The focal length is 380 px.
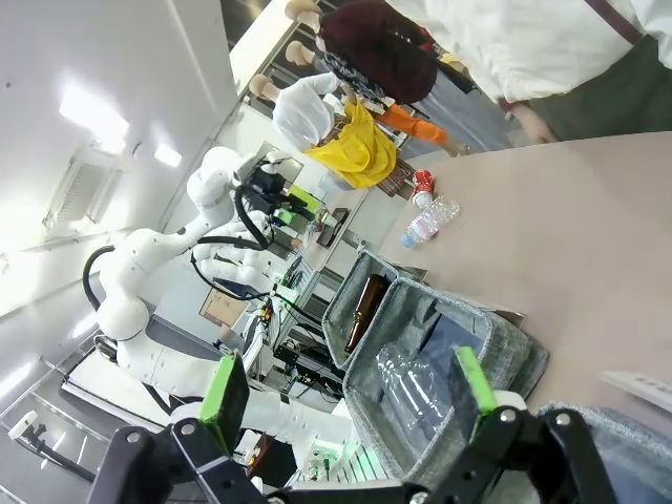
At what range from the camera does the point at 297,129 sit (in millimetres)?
2327

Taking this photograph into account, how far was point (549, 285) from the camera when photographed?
44.7 centimetres

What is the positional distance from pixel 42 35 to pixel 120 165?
5.769ft

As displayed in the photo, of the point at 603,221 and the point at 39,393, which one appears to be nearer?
the point at 603,221

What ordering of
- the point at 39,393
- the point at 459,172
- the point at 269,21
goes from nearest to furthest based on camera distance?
1. the point at 459,172
2. the point at 39,393
3. the point at 269,21

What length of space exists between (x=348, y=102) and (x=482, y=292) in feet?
6.907

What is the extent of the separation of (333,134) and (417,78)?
72.1 cm

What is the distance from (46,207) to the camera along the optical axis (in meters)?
2.144

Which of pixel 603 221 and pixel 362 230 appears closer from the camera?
pixel 603 221

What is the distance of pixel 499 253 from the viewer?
1.930ft

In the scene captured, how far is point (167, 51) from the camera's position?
2577mm

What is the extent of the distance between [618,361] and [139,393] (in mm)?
3975

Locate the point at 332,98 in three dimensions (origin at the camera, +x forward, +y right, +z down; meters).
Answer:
(2.422, -0.033, -1.091)

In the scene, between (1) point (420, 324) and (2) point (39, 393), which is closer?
(1) point (420, 324)

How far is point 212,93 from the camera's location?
4122mm

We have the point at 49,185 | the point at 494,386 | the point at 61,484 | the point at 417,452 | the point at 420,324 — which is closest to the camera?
the point at 494,386

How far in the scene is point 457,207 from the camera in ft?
2.606

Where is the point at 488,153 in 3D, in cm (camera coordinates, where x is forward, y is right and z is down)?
(78.1, 33.6, -23.6)

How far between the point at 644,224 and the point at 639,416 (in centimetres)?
21.9

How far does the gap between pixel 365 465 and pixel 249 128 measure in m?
5.256

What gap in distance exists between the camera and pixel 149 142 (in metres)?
3.288

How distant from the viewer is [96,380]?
10.349ft

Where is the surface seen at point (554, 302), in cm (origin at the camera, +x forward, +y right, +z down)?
(42.5, 27.3, 5.4)
